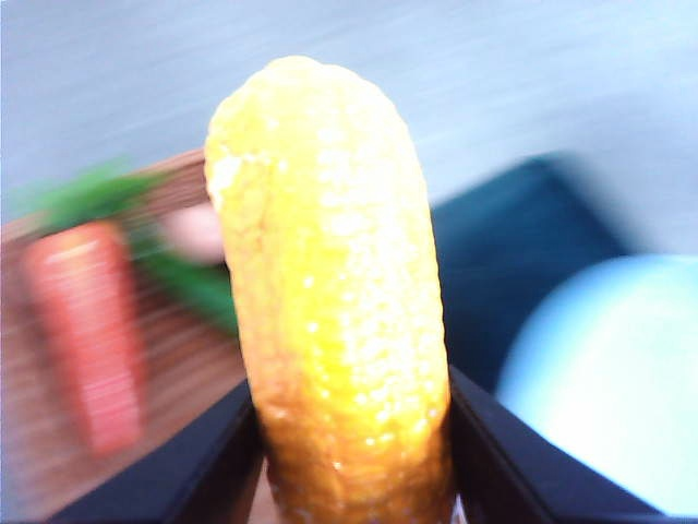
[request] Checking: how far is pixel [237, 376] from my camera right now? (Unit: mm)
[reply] Around 346 mm.
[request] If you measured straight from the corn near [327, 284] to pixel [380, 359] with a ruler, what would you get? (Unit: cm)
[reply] Around 1.6 cm.
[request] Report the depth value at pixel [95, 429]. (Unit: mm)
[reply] Around 305 mm.
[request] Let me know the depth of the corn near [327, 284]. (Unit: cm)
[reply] Around 8.4 cm.
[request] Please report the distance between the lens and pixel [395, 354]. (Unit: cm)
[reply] Around 8.8 cm.
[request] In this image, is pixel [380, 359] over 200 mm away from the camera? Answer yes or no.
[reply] No.
